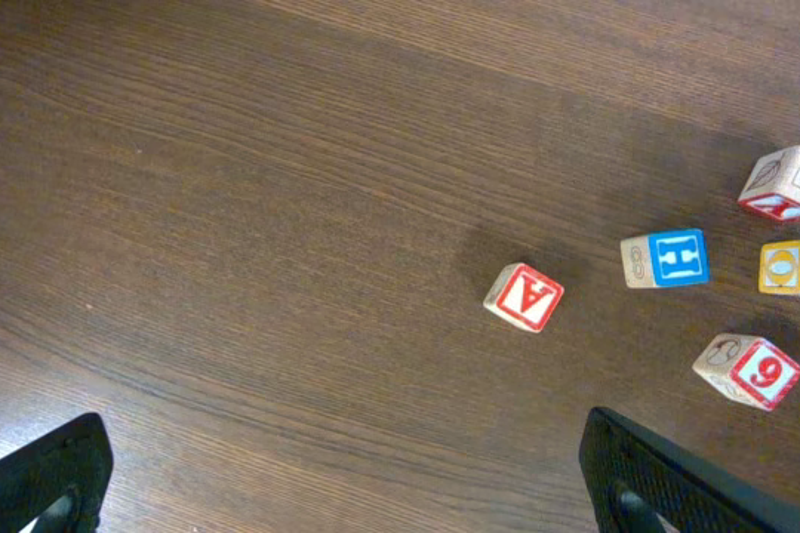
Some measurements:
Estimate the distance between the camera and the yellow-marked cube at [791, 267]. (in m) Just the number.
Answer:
0.27
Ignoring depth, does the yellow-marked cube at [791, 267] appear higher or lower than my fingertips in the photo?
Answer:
higher
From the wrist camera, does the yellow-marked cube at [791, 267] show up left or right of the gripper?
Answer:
right
